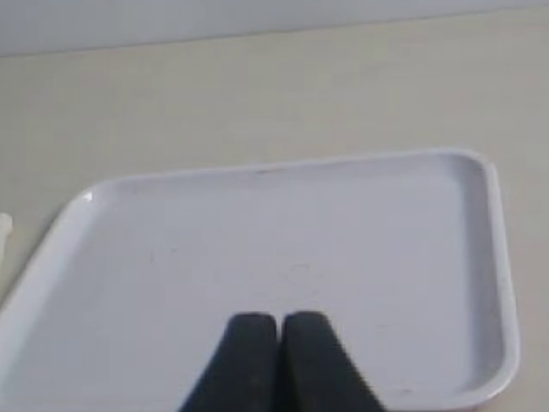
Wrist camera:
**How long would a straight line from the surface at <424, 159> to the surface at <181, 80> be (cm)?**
25.4 cm

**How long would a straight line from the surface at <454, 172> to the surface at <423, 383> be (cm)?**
15.9 cm

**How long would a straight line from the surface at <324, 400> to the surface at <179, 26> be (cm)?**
69.3 cm

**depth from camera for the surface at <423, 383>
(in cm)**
37.1 cm

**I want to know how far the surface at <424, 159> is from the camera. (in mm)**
507 mm

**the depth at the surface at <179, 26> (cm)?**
75.5 cm

